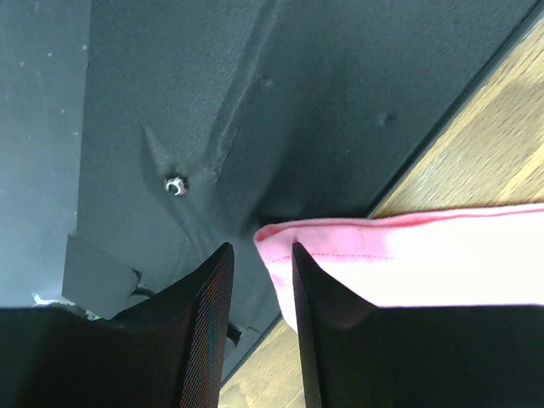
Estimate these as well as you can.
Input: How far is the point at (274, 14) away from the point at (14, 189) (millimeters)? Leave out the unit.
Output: 162
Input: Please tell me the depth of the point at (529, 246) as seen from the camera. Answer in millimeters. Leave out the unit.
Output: 122
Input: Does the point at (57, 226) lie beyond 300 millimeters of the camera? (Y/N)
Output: N
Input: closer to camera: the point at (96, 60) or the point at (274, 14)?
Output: point at (274, 14)
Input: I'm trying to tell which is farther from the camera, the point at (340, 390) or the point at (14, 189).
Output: point at (14, 189)
